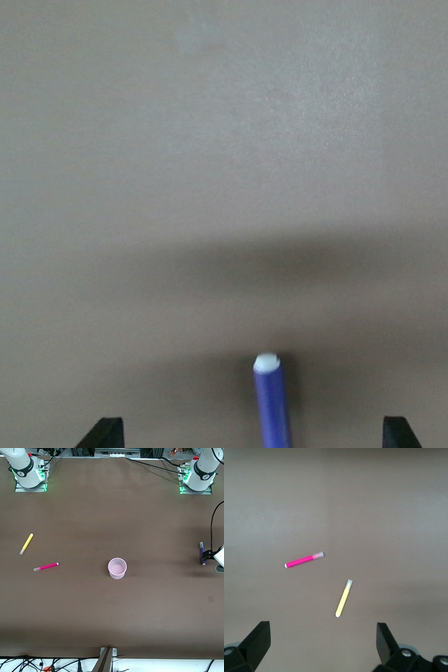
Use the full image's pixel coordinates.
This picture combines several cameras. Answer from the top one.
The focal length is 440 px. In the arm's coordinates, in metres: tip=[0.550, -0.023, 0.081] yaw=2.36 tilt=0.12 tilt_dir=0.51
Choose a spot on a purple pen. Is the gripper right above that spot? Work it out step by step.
Purple pen: pixel (273, 439)
Spot straight below the gripper: (268, 339)
Gap right in the picture ≈ 0.001 m
Gap up in the picture ≈ -0.057 m
Picture right, in the arm's axes = (cos(yaw), sin(yaw)) = (cos(2.36), sin(2.36)) = (-0.710, 0.704)
Picture up, in the arm's axes = (-sin(yaw), cos(yaw)) = (-0.704, -0.710)
Move = gap right * picture right + gap up * picture up = 0.001 * (-0.710, 0.704) + (-0.057) * (-0.704, -0.710) = (0.039, 0.041) m
Goal = tip + move = (0.550, -0.023) + (0.039, 0.041) = (0.589, 0.018) m
Distance to move = sqrt(0.039^2 + 0.041^2) = 0.057 m
Lined up (within 0.02 m)? 0.057 >= 0.02, so no
